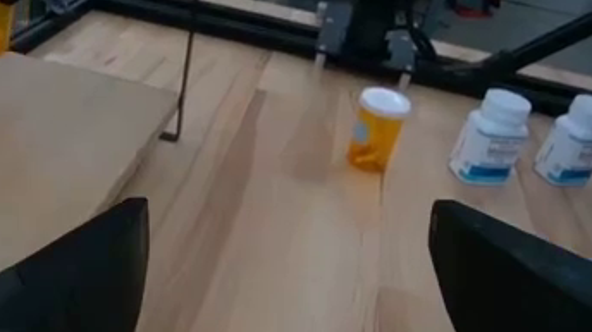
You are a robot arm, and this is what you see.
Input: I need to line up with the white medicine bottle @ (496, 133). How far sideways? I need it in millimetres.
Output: right: 208
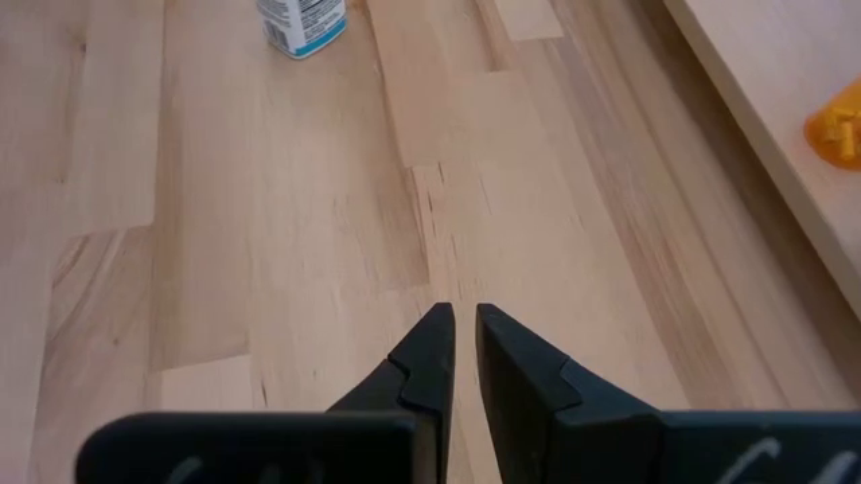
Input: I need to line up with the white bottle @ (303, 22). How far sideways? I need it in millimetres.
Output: left: 87
